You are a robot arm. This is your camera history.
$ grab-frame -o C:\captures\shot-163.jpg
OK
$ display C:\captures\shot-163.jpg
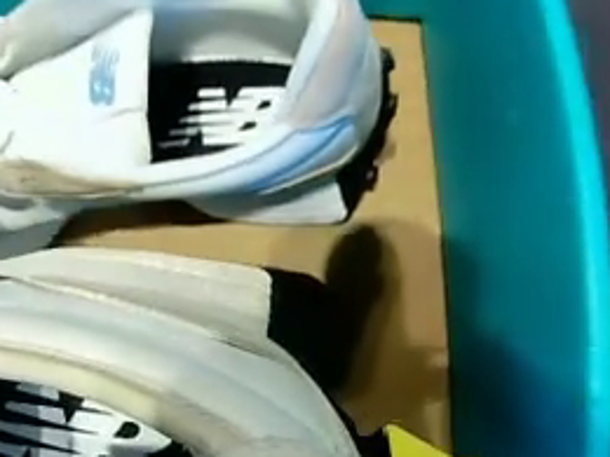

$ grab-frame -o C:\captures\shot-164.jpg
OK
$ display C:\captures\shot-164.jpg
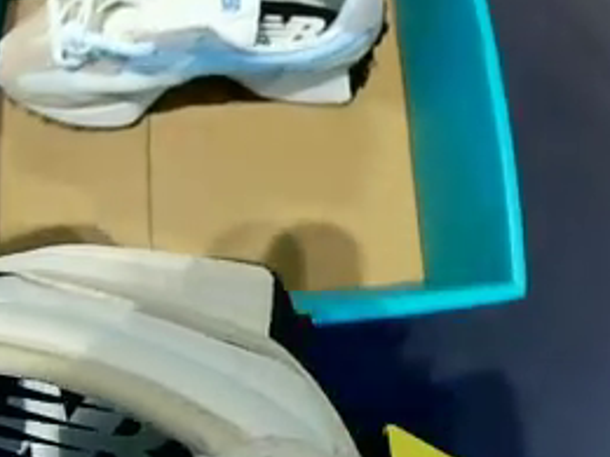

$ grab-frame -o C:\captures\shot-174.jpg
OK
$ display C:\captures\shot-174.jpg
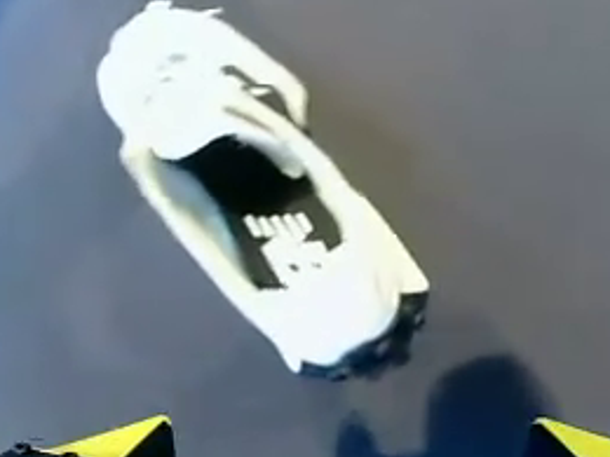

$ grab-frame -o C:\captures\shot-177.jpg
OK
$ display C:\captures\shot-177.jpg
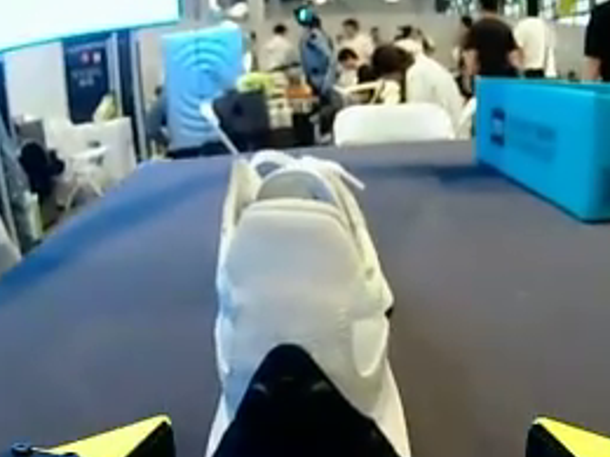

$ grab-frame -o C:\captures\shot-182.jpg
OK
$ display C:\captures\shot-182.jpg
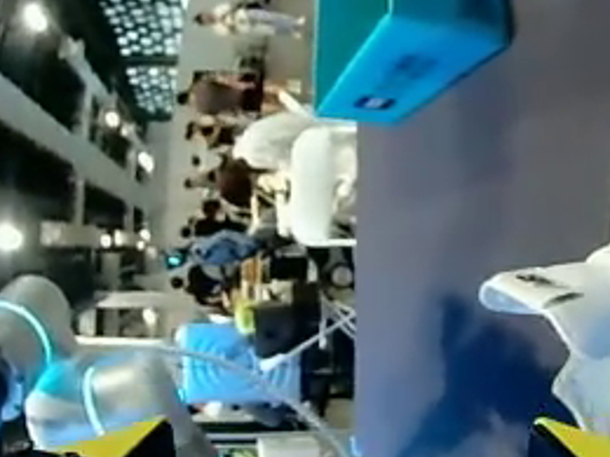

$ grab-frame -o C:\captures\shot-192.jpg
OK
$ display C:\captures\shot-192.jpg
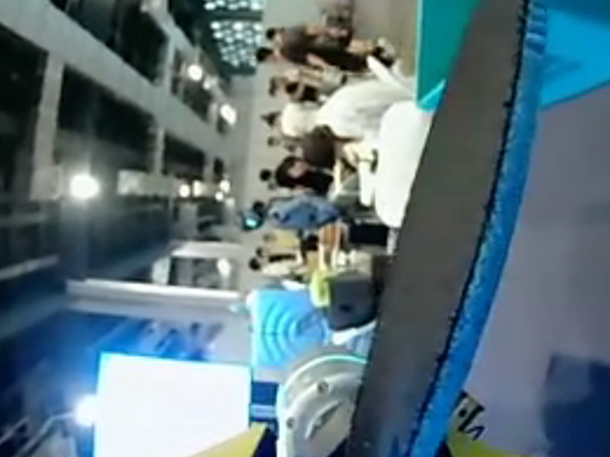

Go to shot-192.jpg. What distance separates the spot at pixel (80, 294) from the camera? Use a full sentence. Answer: From where the picture was taken, the spot at pixel (80, 294) is about 651.0 cm away.
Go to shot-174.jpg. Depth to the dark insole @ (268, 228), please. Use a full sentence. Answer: In camera coordinates, the dark insole @ (268, 228) has a depth of 27.1 cm.
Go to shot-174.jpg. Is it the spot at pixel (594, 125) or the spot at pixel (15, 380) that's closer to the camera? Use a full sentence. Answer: In the comparison between the spot at pixel (594, 125) and the spot at pixel (15, 380), the closer to the camera is the spot at pixel (594, 125).
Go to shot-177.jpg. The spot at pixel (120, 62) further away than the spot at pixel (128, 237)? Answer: Yes
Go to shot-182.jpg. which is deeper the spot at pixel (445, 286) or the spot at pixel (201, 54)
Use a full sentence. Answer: Between the spot at pixel (445, 286) and the spot at pixel (201, 54), the more distant from the lens is the spot at pixel (201, 54).
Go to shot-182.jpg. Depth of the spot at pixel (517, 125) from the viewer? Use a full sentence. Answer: The range from the camera to the spot at pixel (517, 125) is 47.3 cm.
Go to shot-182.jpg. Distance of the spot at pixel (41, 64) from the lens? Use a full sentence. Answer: The range from the camera to the spot at pixel (41, 64) is 637.2 cm.
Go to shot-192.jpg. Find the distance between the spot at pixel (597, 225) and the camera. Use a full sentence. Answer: The range from the camera to the spot at pixel (597, 225) is 43.1 cm.
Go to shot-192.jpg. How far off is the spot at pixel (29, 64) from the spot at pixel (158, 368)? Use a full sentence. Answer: The direct distance between the spot at pixel (158, 368) and the spot at pixel (29, 64) works out to 505.6 cm.
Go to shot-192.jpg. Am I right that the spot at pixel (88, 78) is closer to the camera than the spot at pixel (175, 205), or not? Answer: Yes
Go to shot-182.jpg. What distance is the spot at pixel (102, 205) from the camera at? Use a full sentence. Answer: The photo places the spot at pixel (102, 205) at a depth of 709.4 cm.
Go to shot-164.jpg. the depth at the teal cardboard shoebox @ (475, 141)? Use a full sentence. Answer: The teal cardboard shoebox @ (475, 141) is at a depth of 28.8 cm.
